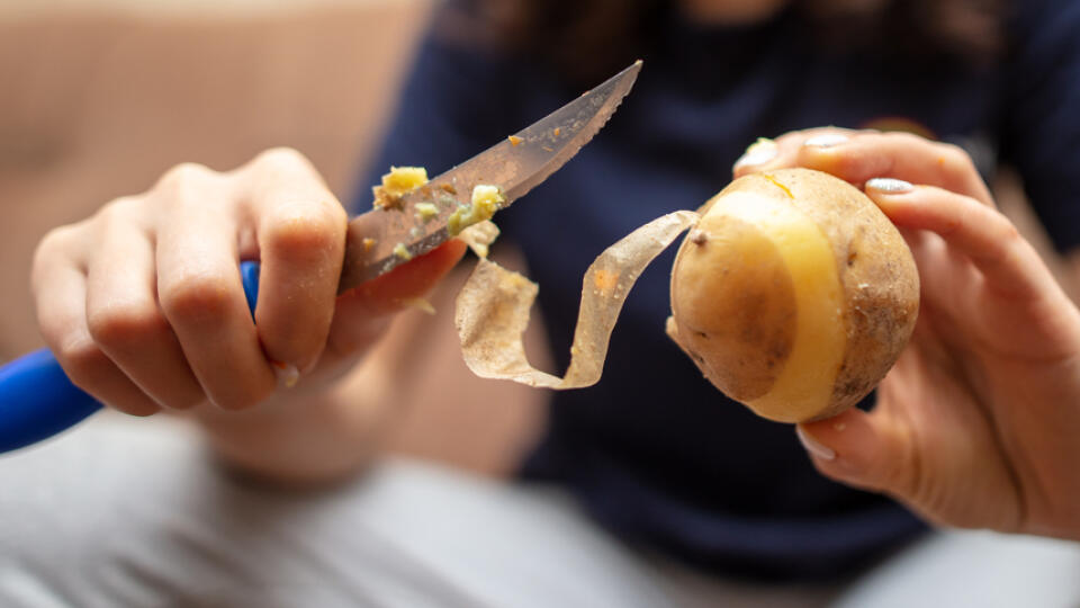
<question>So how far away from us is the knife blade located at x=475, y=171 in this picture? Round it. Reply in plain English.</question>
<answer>9 inches.</answer>
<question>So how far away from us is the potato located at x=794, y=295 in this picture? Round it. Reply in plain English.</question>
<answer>8 inches.</answer>
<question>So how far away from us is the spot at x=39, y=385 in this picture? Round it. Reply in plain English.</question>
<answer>9 inches.</answer>
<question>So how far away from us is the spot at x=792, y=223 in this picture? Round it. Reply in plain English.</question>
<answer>8 inches.</answer>
